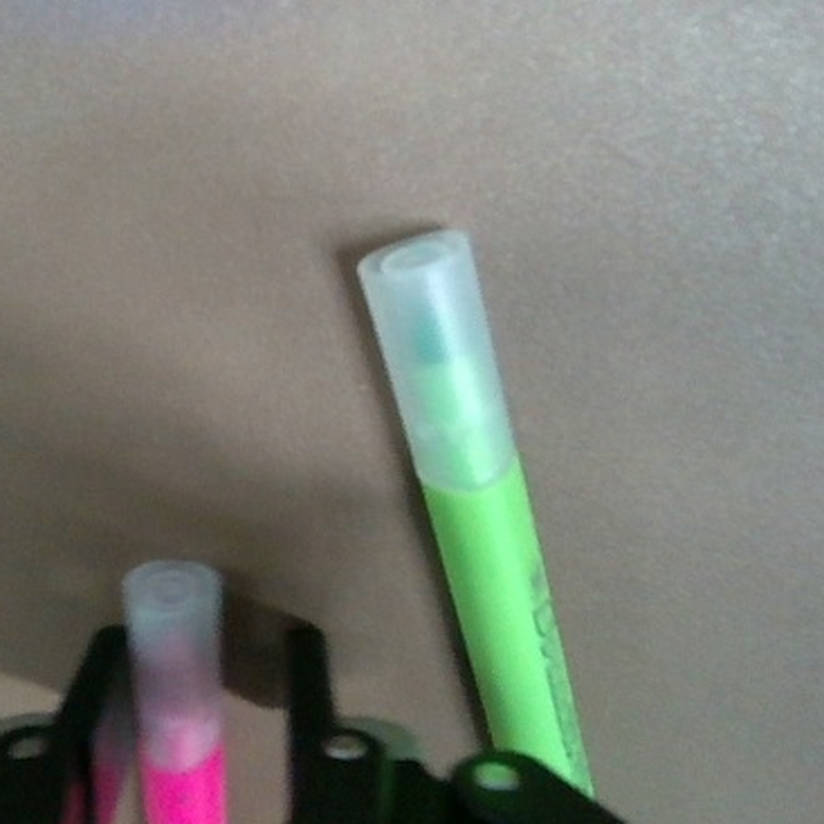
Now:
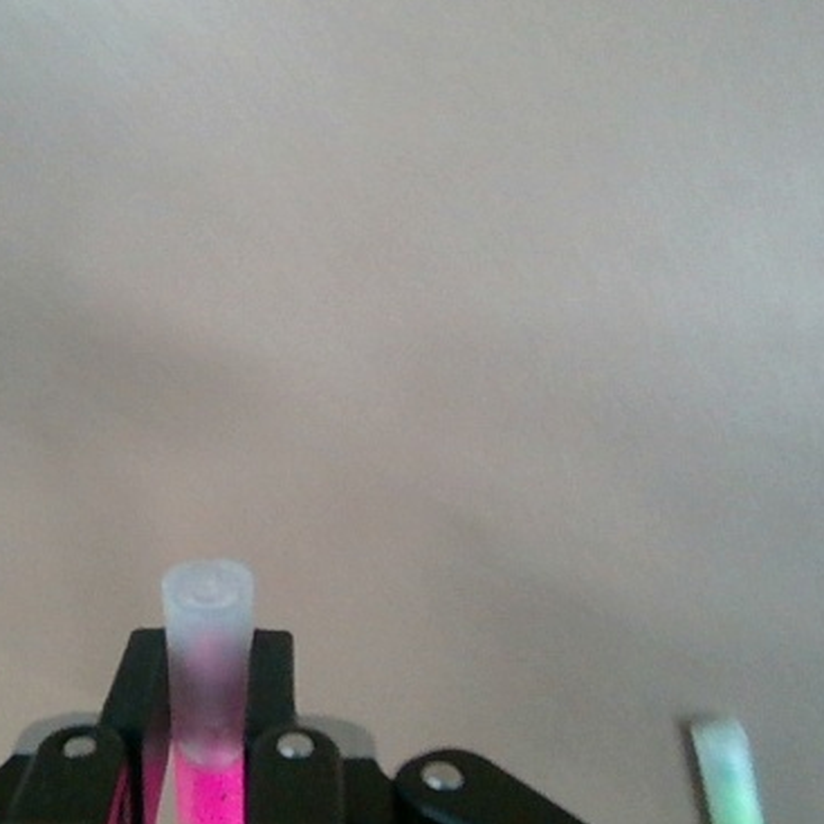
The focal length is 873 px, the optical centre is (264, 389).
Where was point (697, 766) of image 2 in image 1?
[365, 344]
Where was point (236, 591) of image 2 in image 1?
moved
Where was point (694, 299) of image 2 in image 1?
out of view
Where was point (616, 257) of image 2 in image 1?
out of view
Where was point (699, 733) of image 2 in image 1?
[358, 258]
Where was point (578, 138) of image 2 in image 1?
out of view
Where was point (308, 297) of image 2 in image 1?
out of view
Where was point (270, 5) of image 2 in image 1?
out of view
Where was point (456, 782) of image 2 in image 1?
on the gripper
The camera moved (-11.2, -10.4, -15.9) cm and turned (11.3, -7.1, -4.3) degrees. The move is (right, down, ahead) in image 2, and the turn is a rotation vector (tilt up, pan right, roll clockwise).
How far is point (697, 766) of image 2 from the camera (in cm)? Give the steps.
In image 1: (365, 344)
Lens distortion: small
With the camera's turn undone = (365, 344) rotated by (-11.3, 7.1, 4.3) degrees = (475, 530)
Shift in y = 530 - 766 = -236 px
Pixels from centre = 530 - 389 = 141 px
Depth = (focal length * move down - pixels from centre * move ahead) / shift = (873 * (-10.4) - 141 * (-15.9)) / (-236) = (-9079.2 - (-2241.9)) / (-236) = -6837.3 / (-236) = 29.0 cm
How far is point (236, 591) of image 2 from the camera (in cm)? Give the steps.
In image 1: it moved, so can't triangulate
Depth by eye: about 14.8 cm
